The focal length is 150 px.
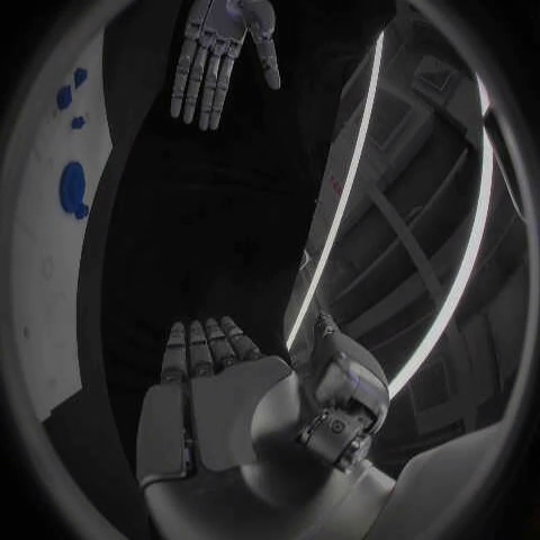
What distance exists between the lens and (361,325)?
2375 mm
